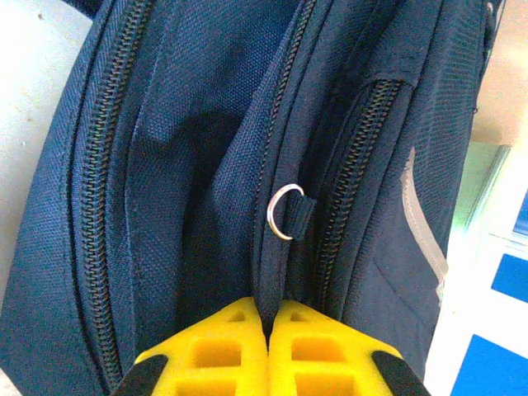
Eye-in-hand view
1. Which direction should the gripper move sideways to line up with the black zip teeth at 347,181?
right
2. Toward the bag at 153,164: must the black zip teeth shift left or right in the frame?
left
